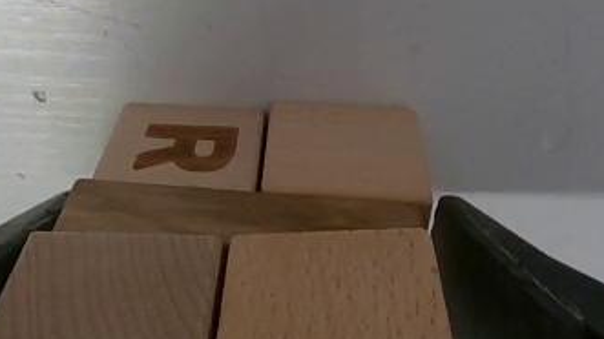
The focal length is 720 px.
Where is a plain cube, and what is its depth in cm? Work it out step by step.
Pixel: (343, 152)
Opposite edges: (267, 142), (427, 159)
Size in pixels = √((427 − 267)² + (159 − 142)²) = 161 px
Physical size ≈ 3.0 cm
Depth = focal length × physical size / size in pixels = 720 × 3.0 / 161 = 13.4 cm
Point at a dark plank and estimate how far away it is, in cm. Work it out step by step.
Pixel: (236, 210)
Opposite edges: (64, 204), (423, 226)
Size in pixels = √((423 − 64)² + (226 − 204)²) = 360 px
Physical size ≈ 5.9 cm
Depth = focal length × physical size / size in pixels = 720 × 5.9 / 360 = 11.8 cm
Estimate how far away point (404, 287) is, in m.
0.098
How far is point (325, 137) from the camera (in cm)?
13.7
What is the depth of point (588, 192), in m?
0.158
